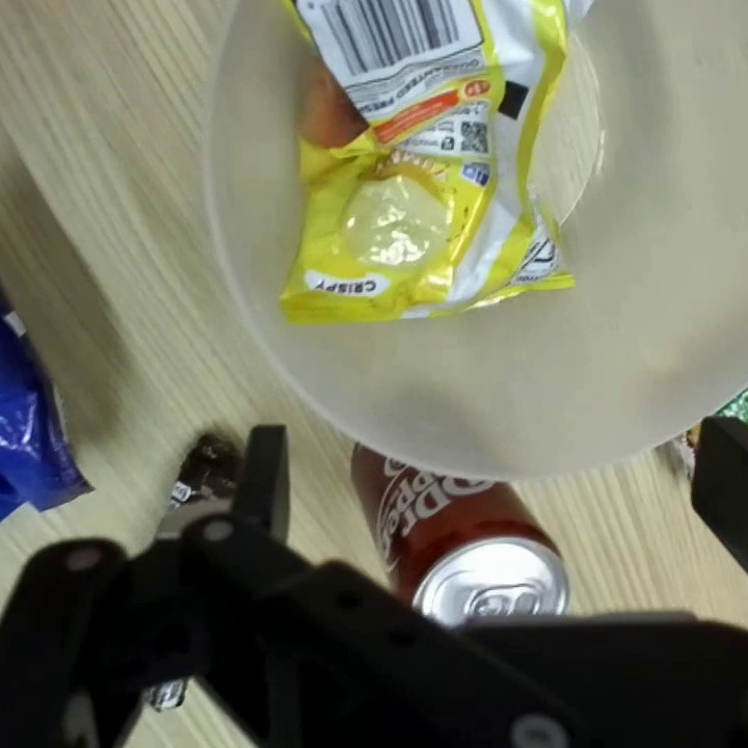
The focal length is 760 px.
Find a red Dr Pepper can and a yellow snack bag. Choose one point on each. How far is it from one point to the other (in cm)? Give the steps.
Red Dr Pepper can: pixel (470, 557), depth ≈ 23.8 cm
Yellow snack bag: pixel (428, 232), depth ≈ 24.6 cm
Offset in the image plane ≈ 10.4 cm
Depth offset = 24.6 - 23.8 = 0.8 cm
Straight-line distance = √(offset in the image plane² + depth offset²) = √(10.4² + 0.8²) = 10.4 cm
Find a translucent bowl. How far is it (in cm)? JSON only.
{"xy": [714, 128], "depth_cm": 28.3}
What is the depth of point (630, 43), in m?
0.279
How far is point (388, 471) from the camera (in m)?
0.287
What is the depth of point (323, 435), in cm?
32.6
